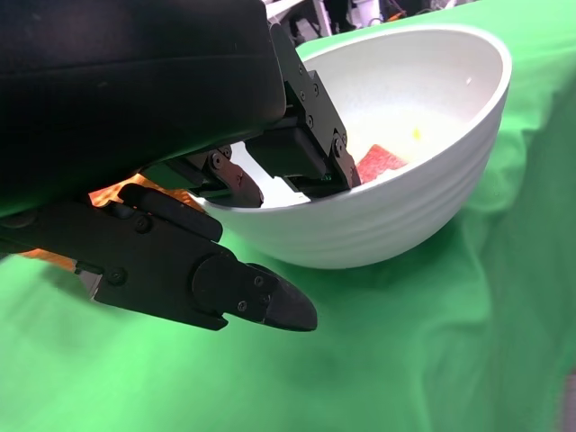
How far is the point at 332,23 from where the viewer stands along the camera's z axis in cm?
326.2

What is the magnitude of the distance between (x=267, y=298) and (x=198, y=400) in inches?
4.66

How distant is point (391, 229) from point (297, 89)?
7.9cm

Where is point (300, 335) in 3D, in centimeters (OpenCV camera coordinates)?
(0.4, 7.2, 21.5)

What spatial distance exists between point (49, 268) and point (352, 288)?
14.12 inches

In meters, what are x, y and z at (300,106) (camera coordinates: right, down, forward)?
(0.002, -0.042, 0.134)

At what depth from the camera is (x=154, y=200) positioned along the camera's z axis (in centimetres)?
10.8

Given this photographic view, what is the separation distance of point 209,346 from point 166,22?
205 mm

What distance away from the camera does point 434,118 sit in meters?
0.280

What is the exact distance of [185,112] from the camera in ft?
0.254

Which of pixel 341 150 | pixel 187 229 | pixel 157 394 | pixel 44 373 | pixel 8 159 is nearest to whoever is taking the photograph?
pixel 8 159

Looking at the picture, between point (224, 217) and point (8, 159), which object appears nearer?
point (8, 159)

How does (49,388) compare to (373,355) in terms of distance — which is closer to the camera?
(373,355)

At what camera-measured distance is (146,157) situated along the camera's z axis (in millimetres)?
77

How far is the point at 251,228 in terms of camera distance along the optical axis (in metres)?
0.186

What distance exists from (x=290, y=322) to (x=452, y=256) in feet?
0.433

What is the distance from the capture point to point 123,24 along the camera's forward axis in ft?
0.224

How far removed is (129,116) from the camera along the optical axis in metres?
0.070

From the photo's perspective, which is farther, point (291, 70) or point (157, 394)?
point (157, 394)

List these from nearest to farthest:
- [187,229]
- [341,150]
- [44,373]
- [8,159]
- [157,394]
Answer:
[8,159], [187,229], [341,150], [157,394], [44,373]

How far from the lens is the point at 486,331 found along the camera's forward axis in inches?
7.37

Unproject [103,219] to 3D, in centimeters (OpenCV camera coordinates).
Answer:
(-5.1, 0.0, 9.3)
